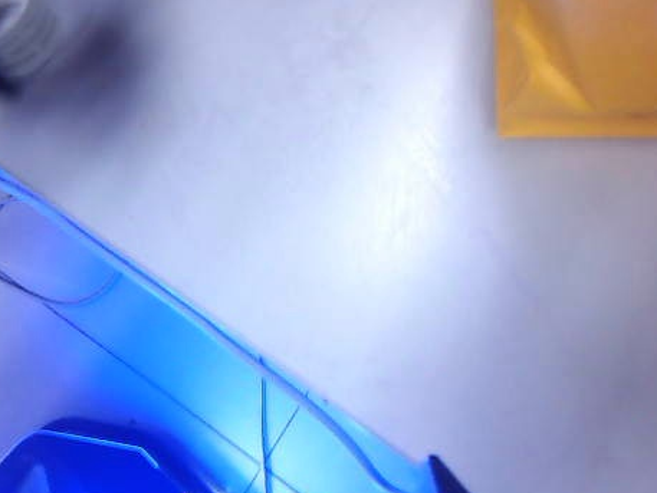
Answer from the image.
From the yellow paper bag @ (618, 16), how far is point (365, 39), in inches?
4.6
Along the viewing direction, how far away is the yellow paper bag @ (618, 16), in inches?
5.9
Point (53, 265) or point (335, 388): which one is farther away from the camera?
point (53, 265)
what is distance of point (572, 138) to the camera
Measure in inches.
9.1
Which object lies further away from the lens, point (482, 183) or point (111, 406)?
point (111, 406)
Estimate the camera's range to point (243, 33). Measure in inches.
10.2
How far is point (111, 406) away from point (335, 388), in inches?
31.8
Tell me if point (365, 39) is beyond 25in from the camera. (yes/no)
No
